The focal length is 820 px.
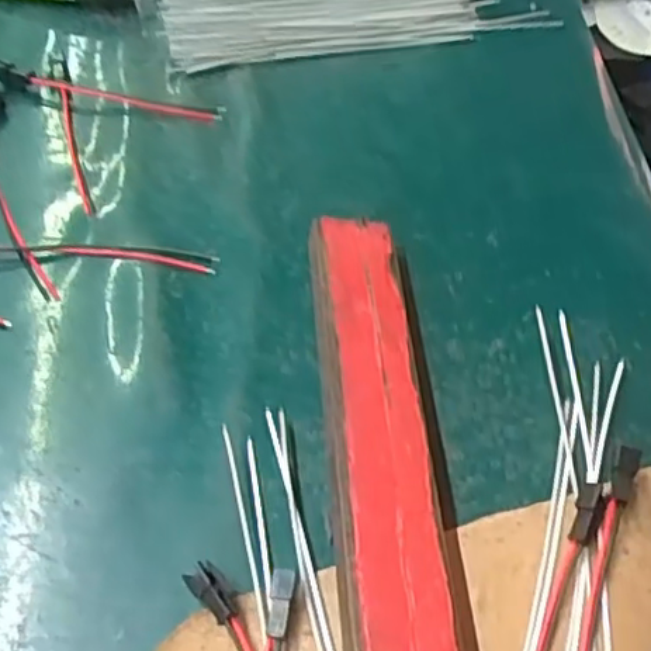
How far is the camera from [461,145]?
1.163 feet

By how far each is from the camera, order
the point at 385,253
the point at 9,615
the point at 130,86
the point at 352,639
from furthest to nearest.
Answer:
1. the point at 130,86
2. the point at 385,253
3. the point at 9,615
4. the point at 352,639

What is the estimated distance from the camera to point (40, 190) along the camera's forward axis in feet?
1.13

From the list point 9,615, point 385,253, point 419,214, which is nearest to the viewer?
point 9,615

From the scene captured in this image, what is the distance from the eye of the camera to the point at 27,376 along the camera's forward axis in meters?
0.29

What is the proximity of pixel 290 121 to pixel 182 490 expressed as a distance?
181mm

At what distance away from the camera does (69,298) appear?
1.014ft

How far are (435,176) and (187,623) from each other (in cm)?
20.3

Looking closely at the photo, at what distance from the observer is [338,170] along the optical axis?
1.146 ft

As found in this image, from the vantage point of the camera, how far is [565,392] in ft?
0.92

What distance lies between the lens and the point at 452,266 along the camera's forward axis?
12.57 inches

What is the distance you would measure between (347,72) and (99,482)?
0.23m

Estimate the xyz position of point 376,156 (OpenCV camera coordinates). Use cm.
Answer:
(2.2, -7.2, 35.4)

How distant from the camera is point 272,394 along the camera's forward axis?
282mm

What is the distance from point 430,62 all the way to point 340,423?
0.22 m

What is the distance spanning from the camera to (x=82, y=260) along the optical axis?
0.32 meters

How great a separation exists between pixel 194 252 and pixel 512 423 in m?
0.14

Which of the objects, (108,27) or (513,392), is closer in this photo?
(513,392)

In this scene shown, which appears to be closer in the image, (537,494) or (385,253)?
(537,494)

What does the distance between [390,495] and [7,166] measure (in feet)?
0.73

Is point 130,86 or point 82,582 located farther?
point 130,86

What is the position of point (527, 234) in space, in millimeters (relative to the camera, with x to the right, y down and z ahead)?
(81, -36, 327)

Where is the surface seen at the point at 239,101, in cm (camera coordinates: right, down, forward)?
(-3.8, -9.9, 37.7)
